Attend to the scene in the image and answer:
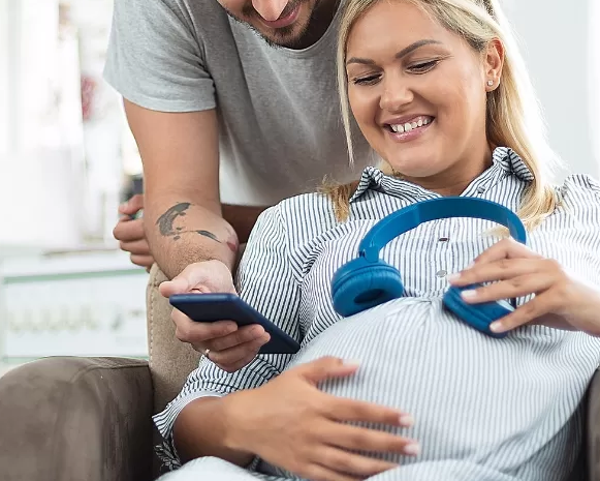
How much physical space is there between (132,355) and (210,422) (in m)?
1.42

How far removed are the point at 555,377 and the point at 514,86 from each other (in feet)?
1.56

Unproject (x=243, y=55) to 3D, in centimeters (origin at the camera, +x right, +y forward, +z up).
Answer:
(-9, 162, 28)

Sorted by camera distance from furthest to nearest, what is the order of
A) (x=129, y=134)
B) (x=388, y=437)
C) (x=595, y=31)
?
(x=129, y=134) → (x=595, y=31) → (x=388, y=437)

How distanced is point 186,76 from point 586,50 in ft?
3.53

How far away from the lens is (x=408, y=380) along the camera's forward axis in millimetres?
1012

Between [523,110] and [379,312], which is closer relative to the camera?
[379,312]

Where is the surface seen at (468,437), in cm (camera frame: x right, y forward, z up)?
(16, 98, -18)

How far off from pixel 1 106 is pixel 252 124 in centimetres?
250

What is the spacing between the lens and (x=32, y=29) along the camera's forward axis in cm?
368

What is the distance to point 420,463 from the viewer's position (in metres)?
0.93

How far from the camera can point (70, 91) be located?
349cm

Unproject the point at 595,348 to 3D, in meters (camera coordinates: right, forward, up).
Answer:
(0.32, 1.14, -0.12)

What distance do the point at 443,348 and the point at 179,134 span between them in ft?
2.31

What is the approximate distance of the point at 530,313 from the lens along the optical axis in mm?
1009

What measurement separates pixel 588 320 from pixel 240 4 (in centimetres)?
68

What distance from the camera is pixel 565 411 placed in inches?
40.9

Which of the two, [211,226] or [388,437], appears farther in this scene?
[211,226]

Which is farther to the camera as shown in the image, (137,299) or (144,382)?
(137,299)

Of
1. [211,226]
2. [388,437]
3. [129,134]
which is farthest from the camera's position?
[129,134]

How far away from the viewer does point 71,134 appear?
11.4 ft

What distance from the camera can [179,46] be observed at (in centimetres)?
161

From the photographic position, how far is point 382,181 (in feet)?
4.29
